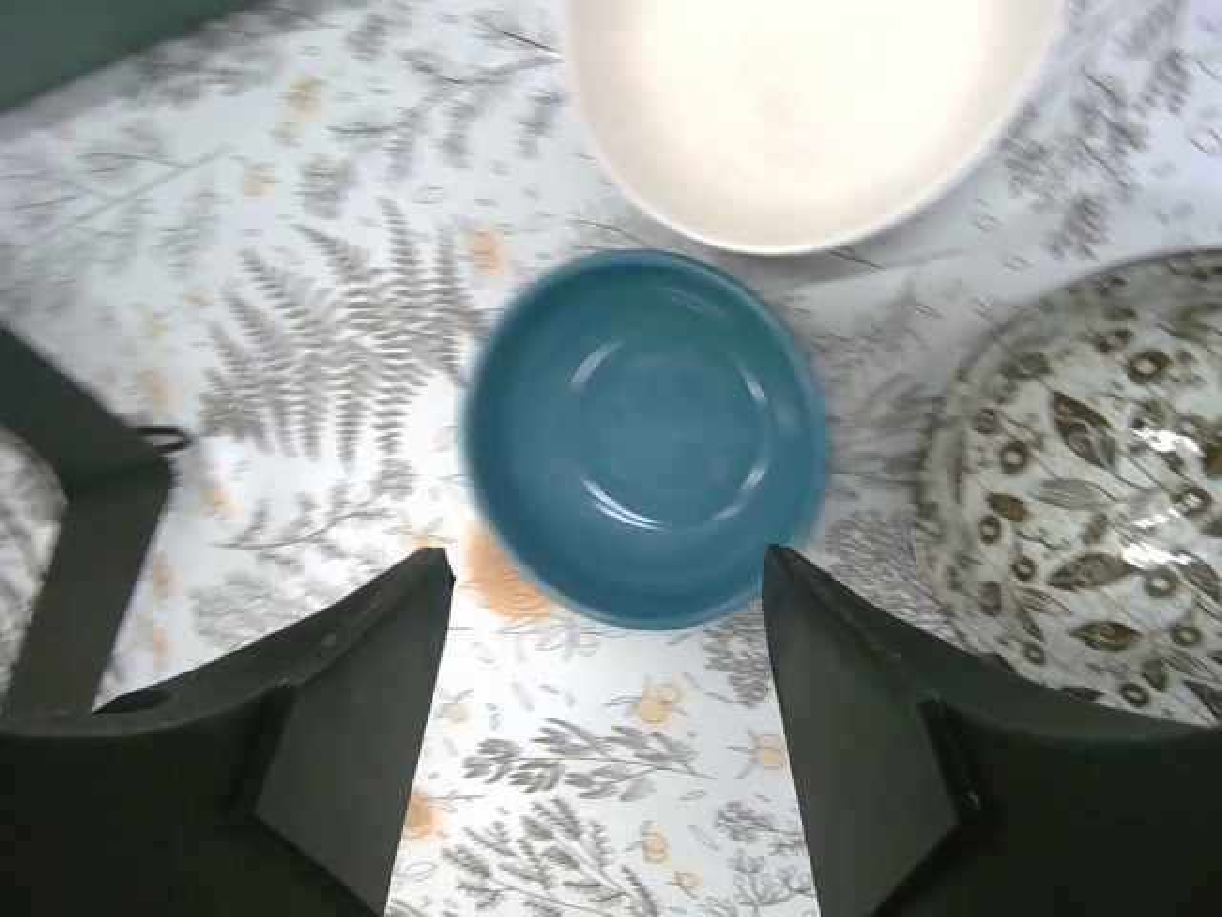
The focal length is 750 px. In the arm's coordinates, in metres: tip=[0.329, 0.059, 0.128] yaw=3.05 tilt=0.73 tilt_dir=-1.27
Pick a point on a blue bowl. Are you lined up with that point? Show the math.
Blue bowl: pixel (646, 428)
Where the gripper would land if lowered straight down: (715, 459)
Error right in the image: about -0.025 m
Error up in the image: about 0.009 m
Image right, in the arm's axes = (cos(yaw), sin(yaw)) = (cos(3.05), sin(3.05)) = (-0.996, 0.091)
Image up, in the arm's axes = (-sin(yaw), cos(yaw)) = (-0.091, -0.996)
Move = error right * image right + error up * image up = -0.025 * (-0.996, 0.091) + 0.009 * (-0.091, -0.996) = (0.024, -0.011) m
Goal = tip + move = (0.329, 0.059) + (0.024, -0.011) = (0.353, 0.048) m
Length of the move = sqrt(0.024^2 + (-0.011)^2) = 0.026 m
Lined up (within 0.02 m)? 0.026 >= 0.02, so no
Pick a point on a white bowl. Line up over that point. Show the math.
White bowl: pixel (770, 125)
Where the gripper would land if lowered straight down: (715, 459)
Error right in the image: about 0.012 m
Error up in the image: about 0.107 m
Image right, in the arm's axes = (cos(yaw), sin(yaw)) = (cos(3.05), sin(3.05)) = (-0.996, 0.091)
Image up, in the arm's axes = (-sin(yaw), cos(yaw)) = (-0.091, -0.996)
Move = error right * image right + error up * image up = 0.012 * (-0.996, 0.091) + 0.107 * (-0.091, -0.996) = (-0.022, -0.105) m
Goal = tip + move = (0.329, 0.059) + (-0.022, -0.105) = (0.307, -0.046) m
Length of the move = sqrt((-0.022)^2 + (-0.105)^2) = 0.107 m
Lined up before the move (within 0.02 m)? 0.107 >= 0.02, so no
